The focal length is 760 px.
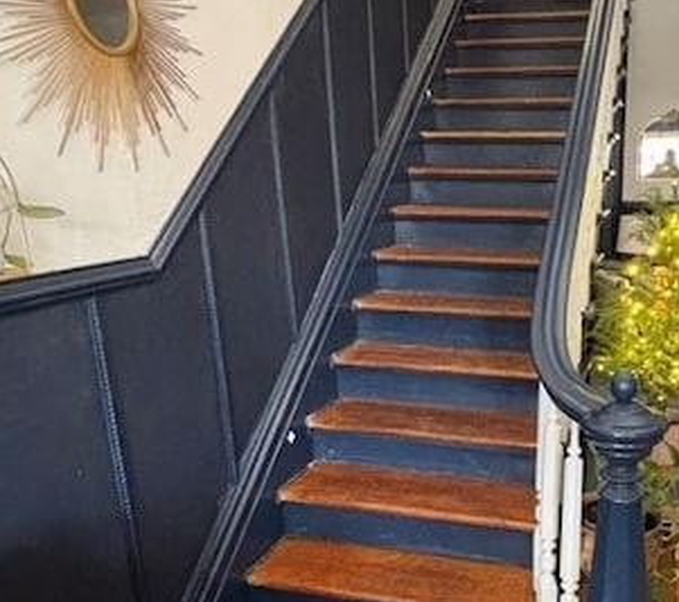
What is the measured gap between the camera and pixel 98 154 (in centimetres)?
166

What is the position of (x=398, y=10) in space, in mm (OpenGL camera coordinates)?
(257, 1243, -3337)

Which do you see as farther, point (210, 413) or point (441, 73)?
point (441, 73)

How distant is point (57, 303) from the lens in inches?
60.6

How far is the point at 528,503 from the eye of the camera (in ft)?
7.02

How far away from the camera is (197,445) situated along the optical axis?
2.00 meters

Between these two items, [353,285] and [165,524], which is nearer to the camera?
[165,524]

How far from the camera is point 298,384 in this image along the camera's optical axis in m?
2.46

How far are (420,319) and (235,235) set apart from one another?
2.79 feet

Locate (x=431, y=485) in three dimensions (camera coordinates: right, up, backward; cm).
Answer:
(29, -57, -229)

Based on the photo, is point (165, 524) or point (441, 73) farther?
point (441, 73)

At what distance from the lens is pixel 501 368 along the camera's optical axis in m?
2.44

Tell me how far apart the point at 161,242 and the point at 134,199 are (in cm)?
13

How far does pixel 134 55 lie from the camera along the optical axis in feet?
5.79

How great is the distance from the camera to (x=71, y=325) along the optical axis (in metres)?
1.58

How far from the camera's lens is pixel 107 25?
167cm

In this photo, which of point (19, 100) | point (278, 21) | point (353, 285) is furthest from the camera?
point (353, 285)

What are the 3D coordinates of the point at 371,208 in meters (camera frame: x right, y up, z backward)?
(0.13, 0.35, -2.99)

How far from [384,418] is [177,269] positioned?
3.05ft

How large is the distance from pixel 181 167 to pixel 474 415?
121 cm

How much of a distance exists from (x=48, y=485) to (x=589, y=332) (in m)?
2.31

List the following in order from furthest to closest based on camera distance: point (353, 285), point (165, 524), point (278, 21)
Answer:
point (353, 285), point (278, 21), point (165, 524)

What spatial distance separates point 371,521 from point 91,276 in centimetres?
113
